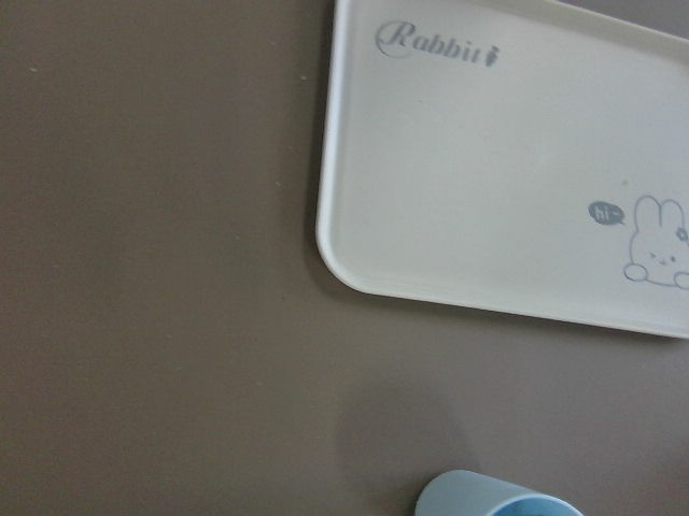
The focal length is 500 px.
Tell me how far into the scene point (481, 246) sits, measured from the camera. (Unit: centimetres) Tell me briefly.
From where the picture was taken, point (481, 246) is about 32.7cm away.
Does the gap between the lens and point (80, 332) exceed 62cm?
no
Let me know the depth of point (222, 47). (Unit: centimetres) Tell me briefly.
The depth of point (222, 47) is 30.9cm.
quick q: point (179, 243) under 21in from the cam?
yes
